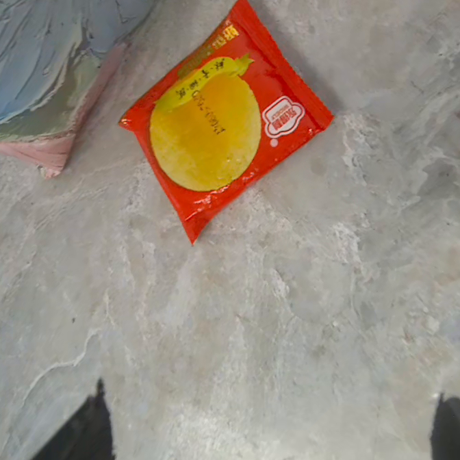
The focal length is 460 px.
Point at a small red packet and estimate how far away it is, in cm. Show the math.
Location: (233, 111)
Edge pixels: (155, 173), (286, 60)
Size in the image = √((286 - 155)² + (173 - 60)²) = 173 px
True size ≈ 8.9 cm
Depth = focal length × true size / size in the image = 460 × 8.9 / 173 = 23.7 cm
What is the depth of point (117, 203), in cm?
28.0
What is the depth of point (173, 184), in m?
0.24
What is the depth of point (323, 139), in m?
0.24
